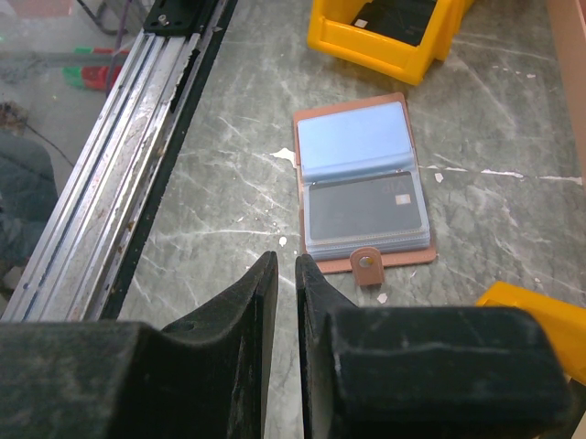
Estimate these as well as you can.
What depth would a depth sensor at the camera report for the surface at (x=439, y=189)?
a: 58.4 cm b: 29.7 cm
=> b: 29.7 cm
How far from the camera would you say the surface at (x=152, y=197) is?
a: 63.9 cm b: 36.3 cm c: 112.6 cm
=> b: 36.3 cm
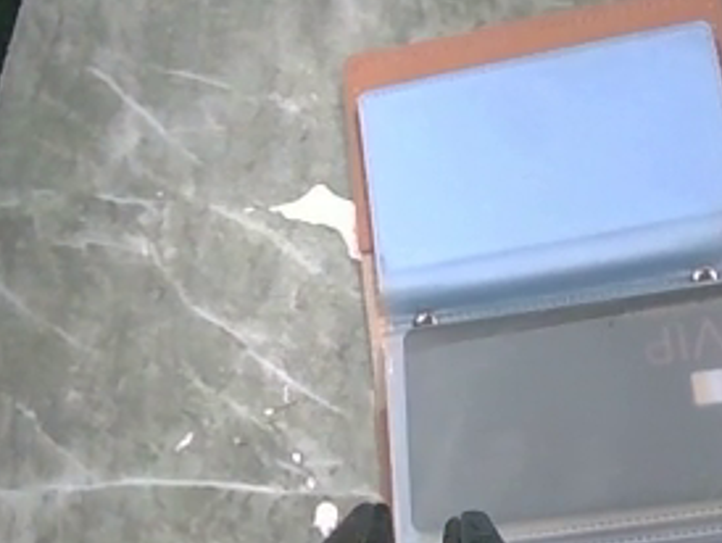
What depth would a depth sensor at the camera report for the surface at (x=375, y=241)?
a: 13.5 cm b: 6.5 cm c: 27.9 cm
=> c: 27.9 cm
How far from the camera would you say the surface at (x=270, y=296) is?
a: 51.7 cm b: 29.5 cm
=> b: 29.5 cm
